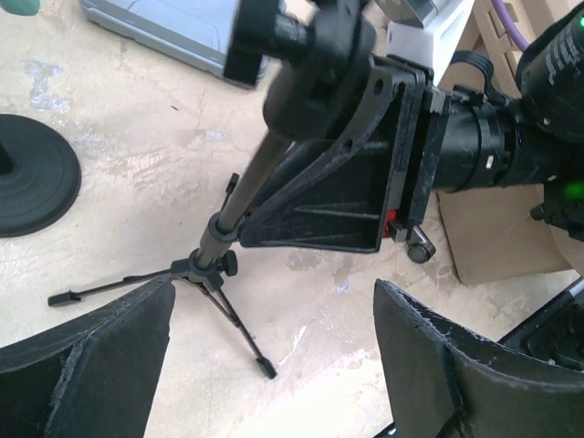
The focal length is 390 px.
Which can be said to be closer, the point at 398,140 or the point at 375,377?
the point at 398,140

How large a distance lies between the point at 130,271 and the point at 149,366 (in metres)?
0.247

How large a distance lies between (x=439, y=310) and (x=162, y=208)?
0.323m

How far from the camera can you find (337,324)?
0.399 meters

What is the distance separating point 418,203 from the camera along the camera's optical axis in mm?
205

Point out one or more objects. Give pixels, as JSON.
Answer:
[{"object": "tripod hub", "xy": [213, 265]}]

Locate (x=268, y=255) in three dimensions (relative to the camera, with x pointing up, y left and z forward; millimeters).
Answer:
(-37, 23, 397)

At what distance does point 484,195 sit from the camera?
1.357ft

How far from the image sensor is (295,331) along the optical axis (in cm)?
38.1

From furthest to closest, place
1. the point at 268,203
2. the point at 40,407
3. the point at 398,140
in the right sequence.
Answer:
1. the point at 268,203
2. the point at 398,140
3. the point at 40,407

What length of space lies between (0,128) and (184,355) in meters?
0.249

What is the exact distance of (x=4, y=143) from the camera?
0.327 metres

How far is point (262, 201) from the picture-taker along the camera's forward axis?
21.5 cm

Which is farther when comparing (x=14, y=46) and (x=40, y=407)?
(x=14, y=46)

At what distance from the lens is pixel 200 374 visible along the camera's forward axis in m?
0.339

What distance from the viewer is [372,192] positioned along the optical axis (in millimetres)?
198

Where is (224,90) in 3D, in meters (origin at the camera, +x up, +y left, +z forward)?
(0.144, 0.076, 0.443)

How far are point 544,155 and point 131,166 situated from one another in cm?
33.8
